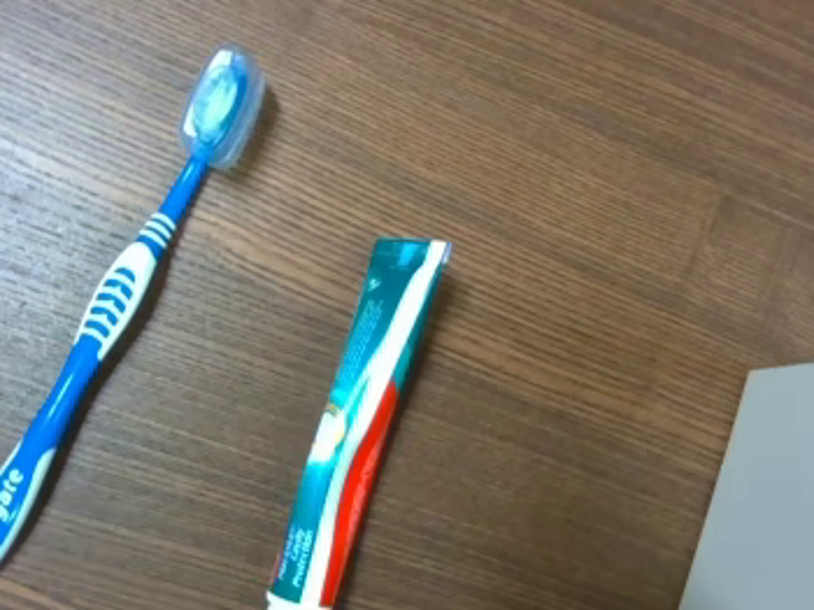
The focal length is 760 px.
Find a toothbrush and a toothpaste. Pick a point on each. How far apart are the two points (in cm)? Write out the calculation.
Toothbrush: pixel (219, 119), depth ≈ 23.3 cm
Toothpaste: pixel (338, 480), depth ≈ 23.5 cm
Offset in the image plane ≈ 11.8 cm
Depth offset = 23.5 − 23.3 = 0.2 cm
Straight-line distance = √(offset in the image plane² + depth offset²) = √(11.8² + 0.2²) = 11.8 cm
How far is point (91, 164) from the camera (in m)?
0.246
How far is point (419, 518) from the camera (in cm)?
26.0
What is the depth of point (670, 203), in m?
0.281
